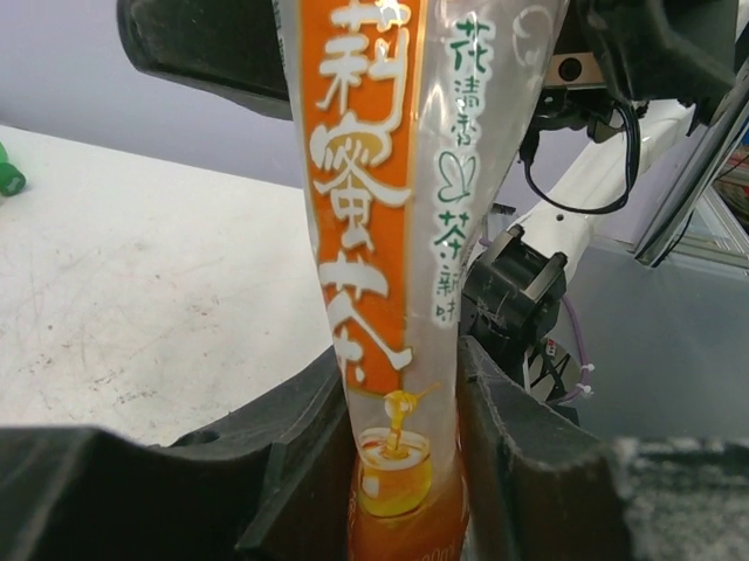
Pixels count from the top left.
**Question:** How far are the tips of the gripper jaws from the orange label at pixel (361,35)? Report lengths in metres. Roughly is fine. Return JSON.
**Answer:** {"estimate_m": 0.10}

